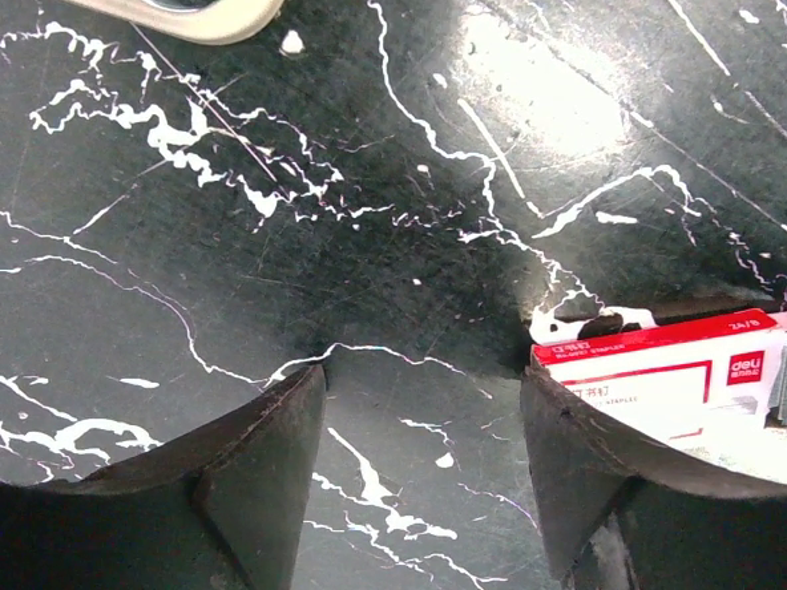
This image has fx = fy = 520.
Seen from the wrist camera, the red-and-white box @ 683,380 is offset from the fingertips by 74 mm right.
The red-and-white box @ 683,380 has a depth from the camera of 145 mm.
